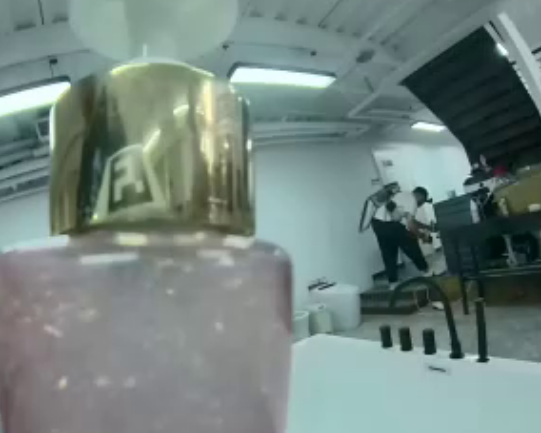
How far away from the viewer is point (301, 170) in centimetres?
446.3

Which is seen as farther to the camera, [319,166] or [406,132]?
[406,132]

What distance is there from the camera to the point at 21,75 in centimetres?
174.5

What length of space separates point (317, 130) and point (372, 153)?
156.7cm

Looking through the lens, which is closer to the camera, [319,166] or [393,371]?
[393,371]

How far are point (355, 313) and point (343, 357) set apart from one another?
235.8 cm

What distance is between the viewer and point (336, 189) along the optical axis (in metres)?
4.715

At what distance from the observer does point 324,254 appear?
4235mm

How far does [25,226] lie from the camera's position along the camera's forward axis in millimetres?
2368

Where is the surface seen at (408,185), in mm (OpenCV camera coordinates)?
(2635, -650, 5807)

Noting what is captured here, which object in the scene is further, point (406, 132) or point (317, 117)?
point (406, 132)

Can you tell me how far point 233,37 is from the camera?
2.512 m

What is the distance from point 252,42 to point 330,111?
87.43 inches

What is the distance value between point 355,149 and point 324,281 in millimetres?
2412

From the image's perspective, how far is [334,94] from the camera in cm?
425.9

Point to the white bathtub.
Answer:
(480,432)

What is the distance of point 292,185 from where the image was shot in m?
4.282

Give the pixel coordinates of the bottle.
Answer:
(147, 390)

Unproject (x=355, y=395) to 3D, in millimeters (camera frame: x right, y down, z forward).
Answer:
(312, 556, 854)
